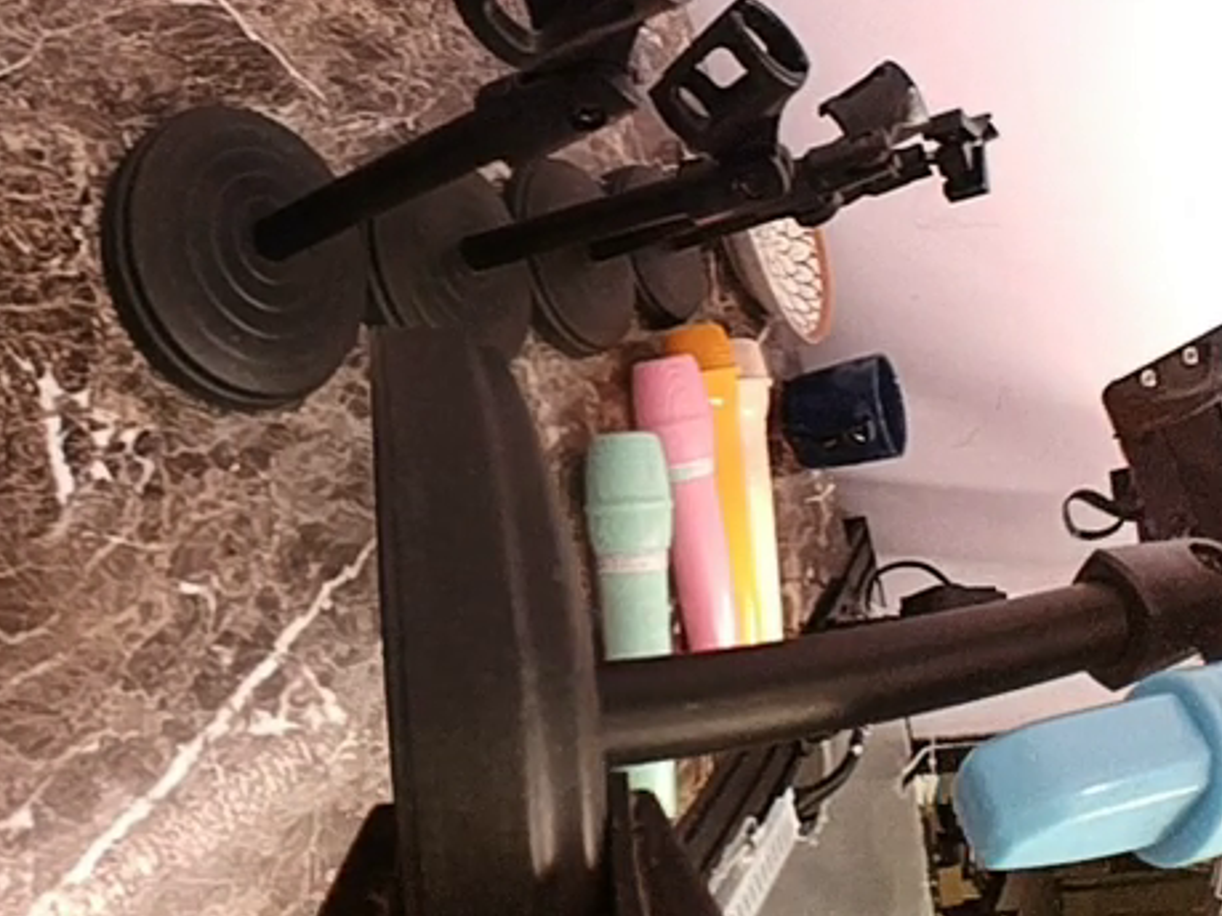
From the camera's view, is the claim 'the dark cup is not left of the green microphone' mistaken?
No
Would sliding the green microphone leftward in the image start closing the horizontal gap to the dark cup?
No
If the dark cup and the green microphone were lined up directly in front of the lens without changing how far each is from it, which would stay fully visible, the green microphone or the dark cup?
The green microphone
